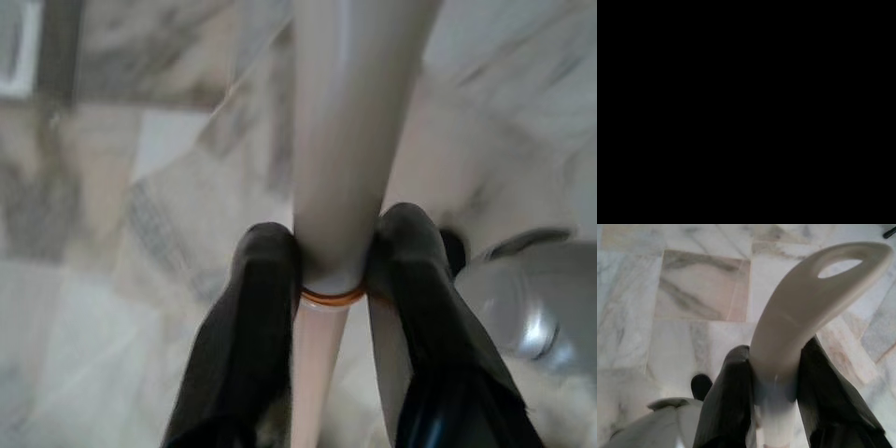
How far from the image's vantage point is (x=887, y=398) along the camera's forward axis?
73.4cm

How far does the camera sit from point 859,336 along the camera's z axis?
29.72 inches

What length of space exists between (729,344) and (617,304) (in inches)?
16.67

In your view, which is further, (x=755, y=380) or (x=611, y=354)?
(x=611, y=354)

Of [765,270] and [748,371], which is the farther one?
[765,270]

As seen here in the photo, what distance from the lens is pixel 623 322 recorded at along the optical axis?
2.181 feet

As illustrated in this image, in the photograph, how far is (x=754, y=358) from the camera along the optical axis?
71 millimetres

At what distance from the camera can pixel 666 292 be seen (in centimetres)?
69.0

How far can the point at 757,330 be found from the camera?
69 mm

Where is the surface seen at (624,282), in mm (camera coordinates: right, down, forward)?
(-443, -195, 687)

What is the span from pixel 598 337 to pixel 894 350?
3.623 ft

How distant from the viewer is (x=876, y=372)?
74.3cm

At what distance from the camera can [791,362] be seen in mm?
69

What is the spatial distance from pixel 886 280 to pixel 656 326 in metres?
0.944

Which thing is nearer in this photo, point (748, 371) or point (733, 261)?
point (748, 371)

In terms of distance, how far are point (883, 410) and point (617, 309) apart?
1.048m

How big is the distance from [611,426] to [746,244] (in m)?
0.797

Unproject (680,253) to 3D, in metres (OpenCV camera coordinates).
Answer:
(-0.250, -0.314, 0.718)

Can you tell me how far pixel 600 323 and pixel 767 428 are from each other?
0.773 meters

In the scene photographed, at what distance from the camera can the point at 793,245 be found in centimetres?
78.4

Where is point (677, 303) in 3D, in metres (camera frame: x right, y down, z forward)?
(-0.249, -0.117, 0.687)
